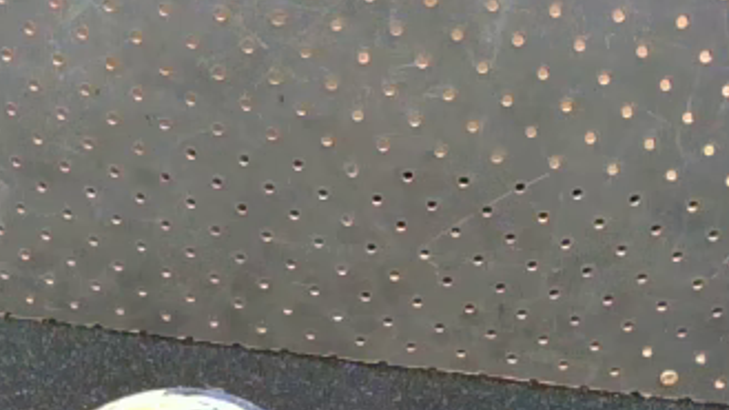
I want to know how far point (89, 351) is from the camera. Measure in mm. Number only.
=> 365
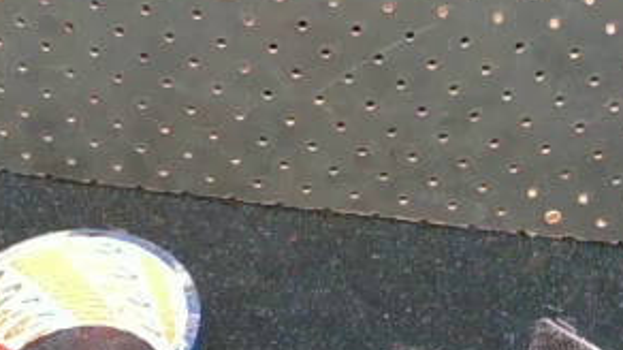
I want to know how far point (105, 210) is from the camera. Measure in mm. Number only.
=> 364
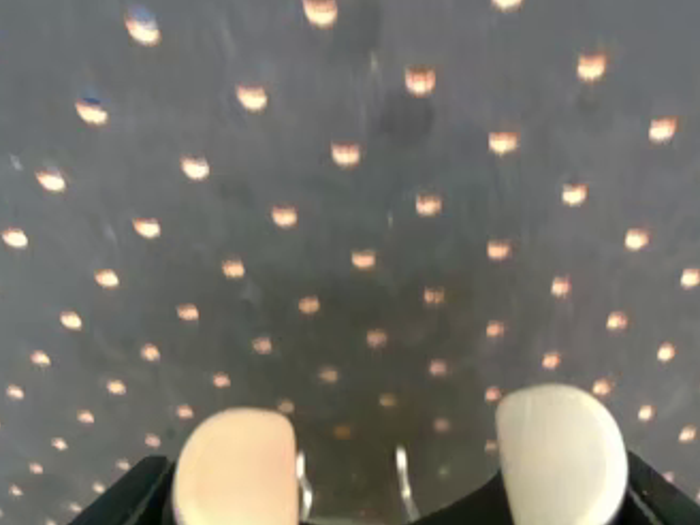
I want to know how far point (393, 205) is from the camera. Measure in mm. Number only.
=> 124
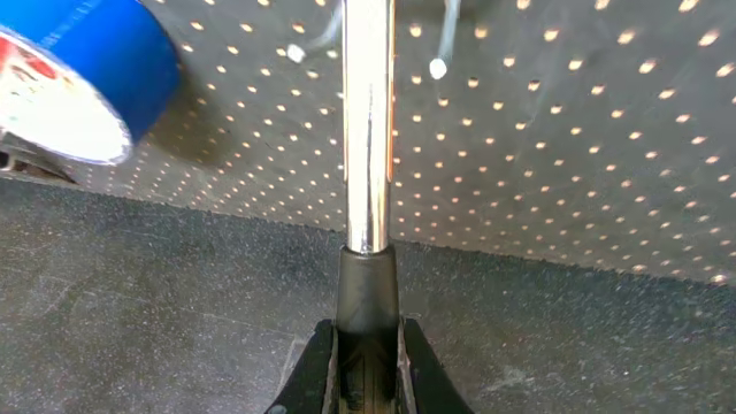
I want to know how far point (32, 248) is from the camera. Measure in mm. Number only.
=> 393
